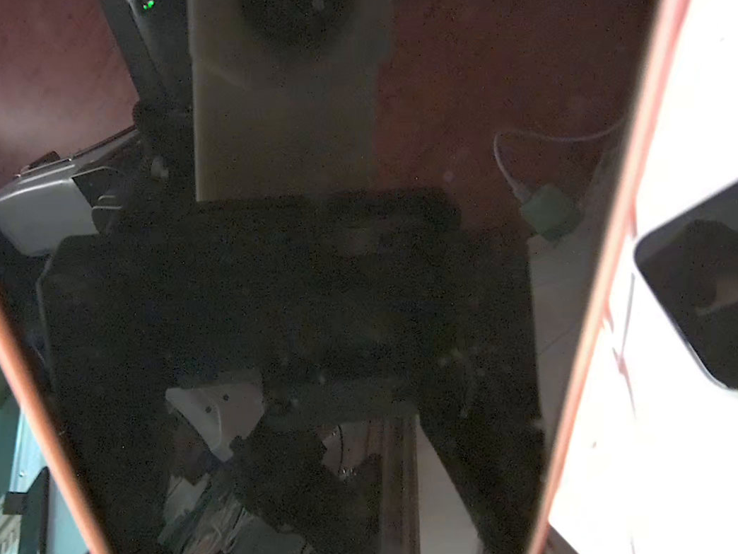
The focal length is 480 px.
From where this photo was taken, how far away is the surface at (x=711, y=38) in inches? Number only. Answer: 9
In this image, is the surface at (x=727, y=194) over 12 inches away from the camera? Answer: No.
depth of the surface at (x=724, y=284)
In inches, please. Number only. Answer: 8
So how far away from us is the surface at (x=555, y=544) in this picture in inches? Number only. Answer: 4
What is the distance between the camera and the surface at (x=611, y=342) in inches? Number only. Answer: 9
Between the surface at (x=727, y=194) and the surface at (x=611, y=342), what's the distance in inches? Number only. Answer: 3
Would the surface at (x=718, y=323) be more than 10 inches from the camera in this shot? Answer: No.
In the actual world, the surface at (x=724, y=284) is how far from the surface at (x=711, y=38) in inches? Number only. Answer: 5
